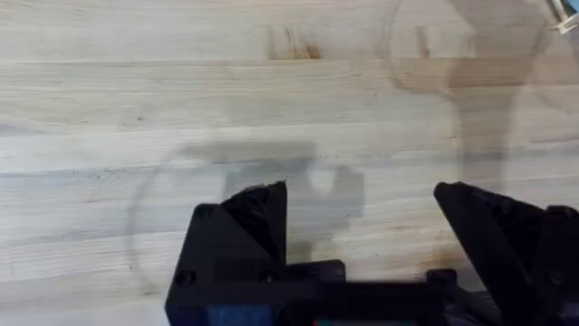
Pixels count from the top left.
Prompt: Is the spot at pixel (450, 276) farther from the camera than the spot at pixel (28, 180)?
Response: yes

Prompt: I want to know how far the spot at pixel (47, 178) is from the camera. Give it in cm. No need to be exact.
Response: around 42 cm

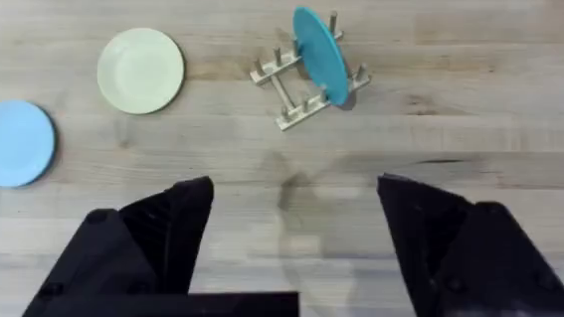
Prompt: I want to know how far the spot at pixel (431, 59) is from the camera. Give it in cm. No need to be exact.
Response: around 46 cm

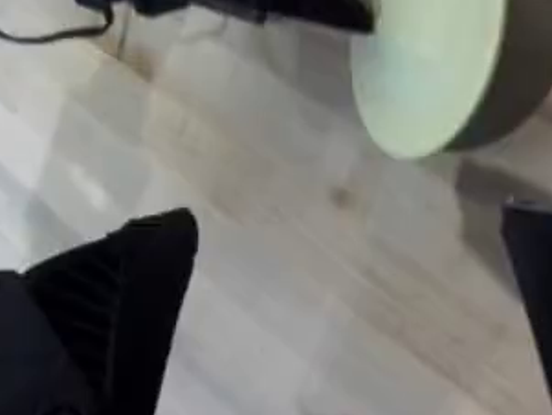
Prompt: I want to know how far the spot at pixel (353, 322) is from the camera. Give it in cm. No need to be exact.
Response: around 37 cm

